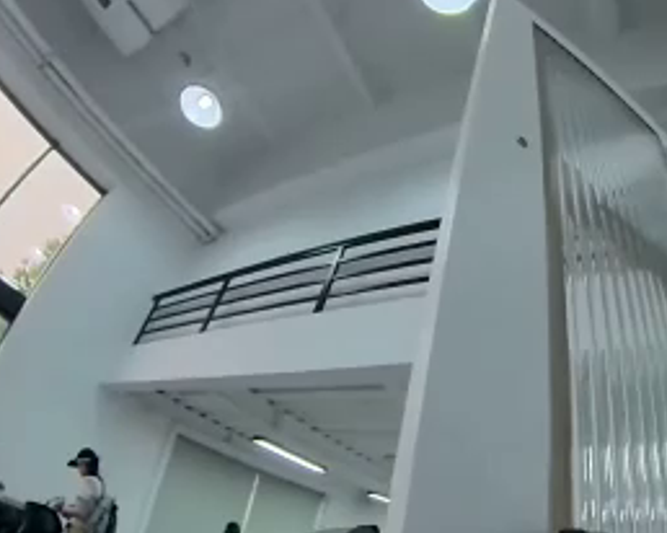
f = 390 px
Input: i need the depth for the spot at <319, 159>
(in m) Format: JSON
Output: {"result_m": 4.867}
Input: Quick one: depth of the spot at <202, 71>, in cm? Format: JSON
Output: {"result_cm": 478.9}
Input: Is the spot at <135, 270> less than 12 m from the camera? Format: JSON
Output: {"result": true}
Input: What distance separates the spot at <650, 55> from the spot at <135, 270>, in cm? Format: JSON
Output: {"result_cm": 620.8}
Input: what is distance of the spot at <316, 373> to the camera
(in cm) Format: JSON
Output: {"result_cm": 258.9}
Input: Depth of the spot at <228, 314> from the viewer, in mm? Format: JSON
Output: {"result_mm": 3974}
